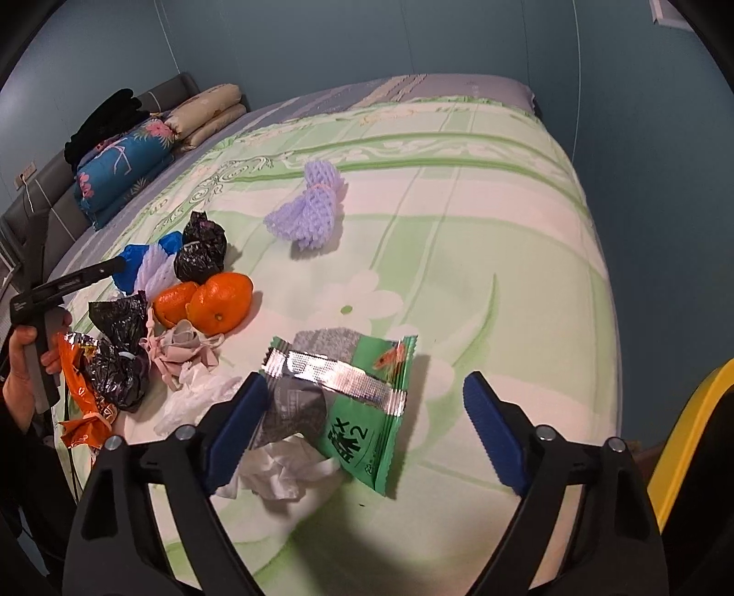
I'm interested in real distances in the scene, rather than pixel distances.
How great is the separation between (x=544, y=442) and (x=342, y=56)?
5.757 ft

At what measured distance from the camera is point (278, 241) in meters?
0.285

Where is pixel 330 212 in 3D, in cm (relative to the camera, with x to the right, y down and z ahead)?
(-3.3, -7.9, 25.1)

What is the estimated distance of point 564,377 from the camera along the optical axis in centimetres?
12.2

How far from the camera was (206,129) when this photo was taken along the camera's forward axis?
128.4cm

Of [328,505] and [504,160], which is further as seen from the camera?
[504,160]

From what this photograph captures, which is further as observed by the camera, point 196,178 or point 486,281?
point 196,178

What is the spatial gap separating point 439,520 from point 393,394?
0.066 metres

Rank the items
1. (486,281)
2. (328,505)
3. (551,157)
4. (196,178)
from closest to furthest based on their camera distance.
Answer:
(328,505), (486,281), (551,157), (196,178)

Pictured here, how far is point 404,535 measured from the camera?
9.3cm

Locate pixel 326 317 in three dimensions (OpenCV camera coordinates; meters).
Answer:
(-0.028, 0.013, 0.193)

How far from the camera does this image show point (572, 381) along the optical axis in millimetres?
120

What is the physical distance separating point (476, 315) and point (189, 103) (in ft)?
6.438

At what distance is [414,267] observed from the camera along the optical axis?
19.7cm

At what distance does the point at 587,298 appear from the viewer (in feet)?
0.502

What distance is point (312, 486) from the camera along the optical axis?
0.118m

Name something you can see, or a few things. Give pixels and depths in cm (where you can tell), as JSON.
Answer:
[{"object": "torn-open green snack wrapper", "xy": [367, 404], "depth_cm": 10.9}, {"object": "grey headboard", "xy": [55, 184]}, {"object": "tied lavender foam net", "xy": [312, 211]}]

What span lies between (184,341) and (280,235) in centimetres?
12.6
